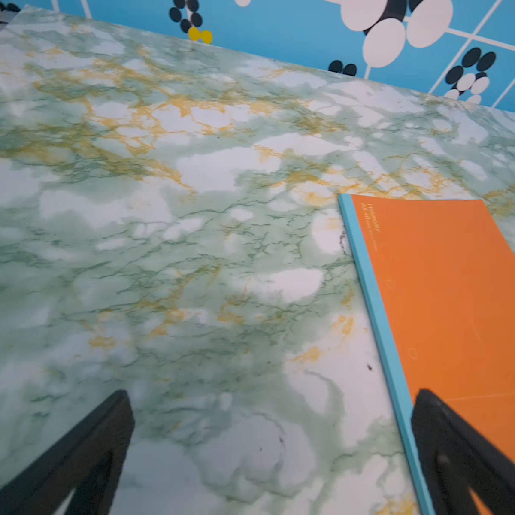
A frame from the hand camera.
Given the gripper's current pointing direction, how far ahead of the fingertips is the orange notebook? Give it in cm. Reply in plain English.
The gripper's remaining advance to be level with the orange notebook is 9.3 cm.
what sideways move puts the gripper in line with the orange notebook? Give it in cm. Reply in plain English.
I need to move sideways to line up with the orange notebook, and the move is 15.2 cm right.
